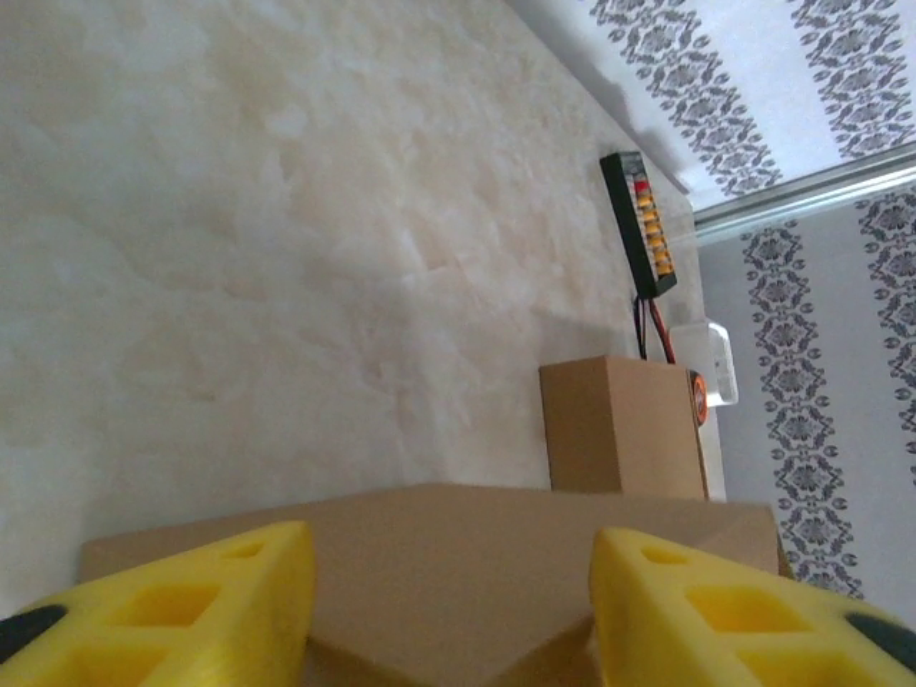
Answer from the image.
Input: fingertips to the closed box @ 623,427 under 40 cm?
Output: yes
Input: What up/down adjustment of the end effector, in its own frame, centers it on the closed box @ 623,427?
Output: down 13.0 cm
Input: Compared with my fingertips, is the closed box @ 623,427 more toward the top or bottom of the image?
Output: top
